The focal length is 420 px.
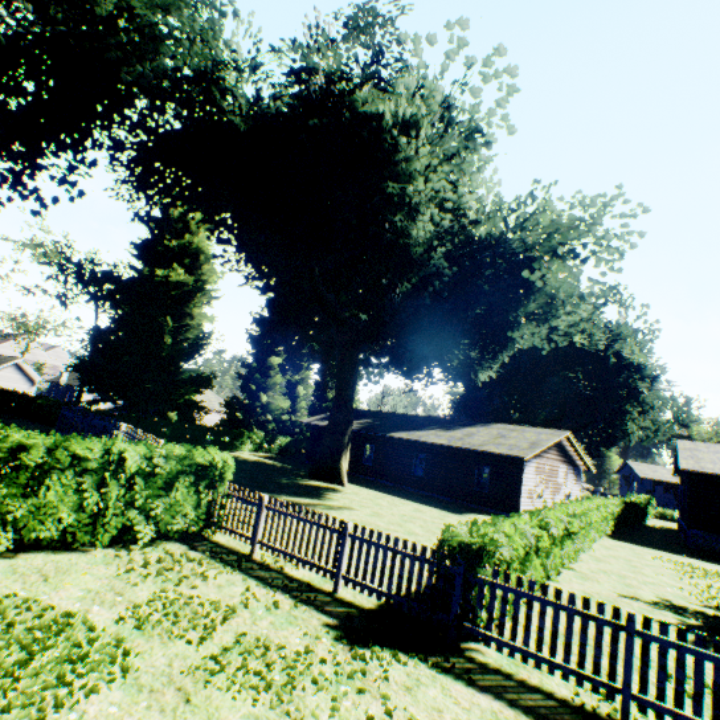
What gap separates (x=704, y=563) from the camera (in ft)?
64.9

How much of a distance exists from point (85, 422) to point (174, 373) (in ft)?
85.5

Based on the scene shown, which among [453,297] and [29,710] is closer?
[29,710]

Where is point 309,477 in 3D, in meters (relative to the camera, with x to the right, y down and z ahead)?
(-3.29, 7.69, 27.69)

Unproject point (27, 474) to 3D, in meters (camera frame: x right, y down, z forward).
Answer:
(-5.99, 2.07, 7.77)

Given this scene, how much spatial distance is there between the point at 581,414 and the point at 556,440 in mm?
23675

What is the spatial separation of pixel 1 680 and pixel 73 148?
24.6 meters

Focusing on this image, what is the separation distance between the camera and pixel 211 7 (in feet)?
56.1

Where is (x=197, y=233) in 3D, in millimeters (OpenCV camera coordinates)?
(-16176, -12631, 43131)

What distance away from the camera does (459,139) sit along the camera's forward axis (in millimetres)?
22044

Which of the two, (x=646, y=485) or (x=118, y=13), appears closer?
(x=118, y=13)

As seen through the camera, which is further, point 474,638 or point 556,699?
point 474,638

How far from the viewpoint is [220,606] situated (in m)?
6.97

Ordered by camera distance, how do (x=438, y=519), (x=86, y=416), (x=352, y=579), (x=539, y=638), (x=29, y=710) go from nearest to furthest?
(x=29, y=710), (x=539, y=638), (x=352, y=579), (x=86, y=416), (x=438, y=519)

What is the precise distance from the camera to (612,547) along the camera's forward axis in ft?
65.3

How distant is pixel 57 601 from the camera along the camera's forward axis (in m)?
6.37

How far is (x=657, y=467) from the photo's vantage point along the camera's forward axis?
220 feet

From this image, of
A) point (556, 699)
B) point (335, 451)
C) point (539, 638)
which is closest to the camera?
point (556, 699)

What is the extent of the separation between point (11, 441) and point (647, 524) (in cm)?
4246

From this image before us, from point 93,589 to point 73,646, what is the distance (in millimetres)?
1959

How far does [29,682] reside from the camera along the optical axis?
4476mm

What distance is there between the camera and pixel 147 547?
9.33 meters

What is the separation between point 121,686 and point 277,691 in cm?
172
